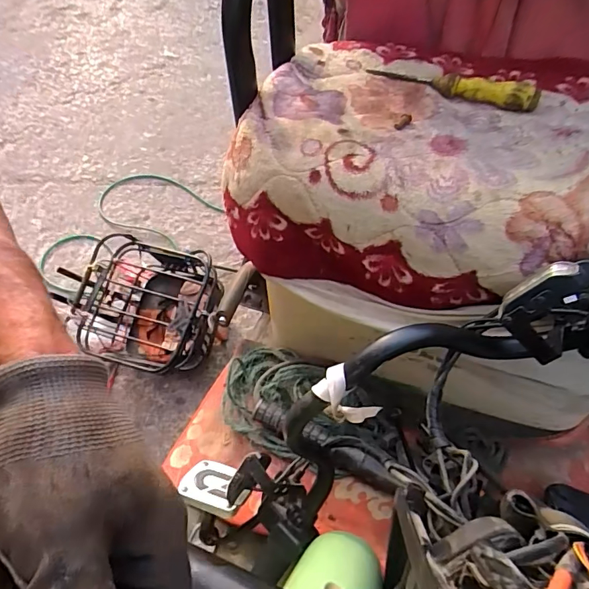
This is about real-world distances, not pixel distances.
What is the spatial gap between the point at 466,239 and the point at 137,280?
3.195 ft

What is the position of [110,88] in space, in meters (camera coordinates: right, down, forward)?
(-0.885, -0.990, 2.173)

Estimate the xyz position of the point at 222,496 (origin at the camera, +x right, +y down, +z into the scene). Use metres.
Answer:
(-0.091, 0.256, 0.572)

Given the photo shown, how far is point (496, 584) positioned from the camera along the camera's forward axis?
280 mm

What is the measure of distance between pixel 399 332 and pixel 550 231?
173mm

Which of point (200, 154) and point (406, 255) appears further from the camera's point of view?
point (200, 154)

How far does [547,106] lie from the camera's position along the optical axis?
534 millimetres

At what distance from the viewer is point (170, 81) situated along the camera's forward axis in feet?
7.303

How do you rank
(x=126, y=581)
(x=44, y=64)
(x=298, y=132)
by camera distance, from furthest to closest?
1. (x=44, y=64)
2. (x=298, y=132)
3. (x=126, y=581)

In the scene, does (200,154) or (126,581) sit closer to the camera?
(126,581)

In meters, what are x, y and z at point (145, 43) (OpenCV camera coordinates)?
(-0.772, -1.305, 2.351)

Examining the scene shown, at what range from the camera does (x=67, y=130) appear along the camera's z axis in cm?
192.7

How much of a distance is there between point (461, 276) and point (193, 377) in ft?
2.839

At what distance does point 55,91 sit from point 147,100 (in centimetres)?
49.1

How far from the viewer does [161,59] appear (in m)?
2.279

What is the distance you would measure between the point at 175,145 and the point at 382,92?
54.81 inches

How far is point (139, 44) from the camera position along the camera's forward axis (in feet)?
7.915

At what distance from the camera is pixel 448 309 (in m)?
0.510

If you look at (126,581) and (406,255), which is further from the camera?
(406,255)

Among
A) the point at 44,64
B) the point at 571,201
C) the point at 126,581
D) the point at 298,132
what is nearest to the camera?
the point at 126,581

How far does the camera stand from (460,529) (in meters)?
0.359

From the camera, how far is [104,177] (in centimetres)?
170.4

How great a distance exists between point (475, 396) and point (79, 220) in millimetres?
1426
